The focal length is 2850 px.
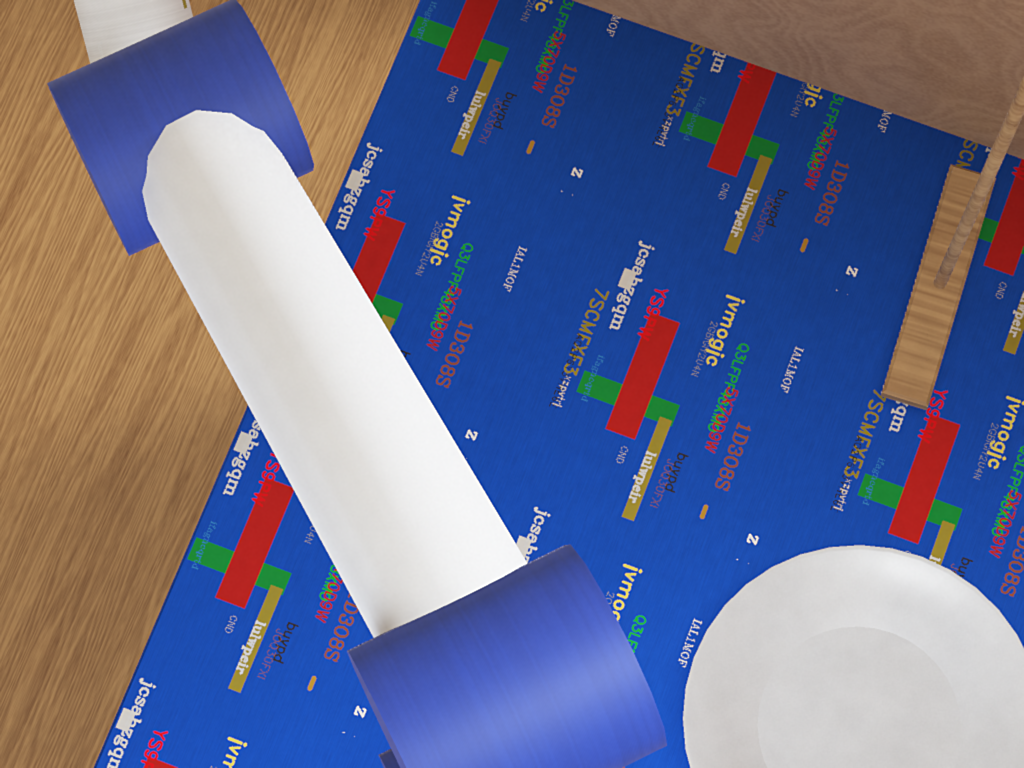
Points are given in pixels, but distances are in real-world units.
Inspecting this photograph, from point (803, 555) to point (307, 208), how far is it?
0.491 m

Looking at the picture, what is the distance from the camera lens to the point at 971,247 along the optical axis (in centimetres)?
181.1

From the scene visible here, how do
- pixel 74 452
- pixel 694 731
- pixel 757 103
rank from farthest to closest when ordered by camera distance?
1. pixel 74 452
2. pixel 757 103
3. pixel 694 731

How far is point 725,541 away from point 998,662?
182mm

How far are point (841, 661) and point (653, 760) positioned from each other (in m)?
0.130

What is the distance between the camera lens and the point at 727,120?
1.849 meters

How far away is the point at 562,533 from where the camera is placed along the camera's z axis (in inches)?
69.85

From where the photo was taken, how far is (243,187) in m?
1.378

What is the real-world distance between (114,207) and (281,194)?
9.4 cm

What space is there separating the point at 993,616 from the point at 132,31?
0.624m

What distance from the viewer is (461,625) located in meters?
1.188

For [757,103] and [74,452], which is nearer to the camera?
[757,103]

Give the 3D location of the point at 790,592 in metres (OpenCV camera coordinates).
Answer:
(0.170, 0.128, 1.746)

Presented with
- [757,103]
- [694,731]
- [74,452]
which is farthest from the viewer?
[74,452]

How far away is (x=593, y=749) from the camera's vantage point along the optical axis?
1.185 meters

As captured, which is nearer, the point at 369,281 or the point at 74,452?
the point at 369,281

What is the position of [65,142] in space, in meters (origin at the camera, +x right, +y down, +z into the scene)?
(-0.441, -0.239, 2.818)

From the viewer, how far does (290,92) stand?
2.831 meters

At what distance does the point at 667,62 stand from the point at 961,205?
0.697ft

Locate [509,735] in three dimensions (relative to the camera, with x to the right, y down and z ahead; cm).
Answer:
(-0.1, 14.4, 117.1)

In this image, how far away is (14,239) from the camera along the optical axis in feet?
9.156

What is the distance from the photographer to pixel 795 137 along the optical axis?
184.5 cm

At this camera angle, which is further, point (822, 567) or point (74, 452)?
point (74, 452)
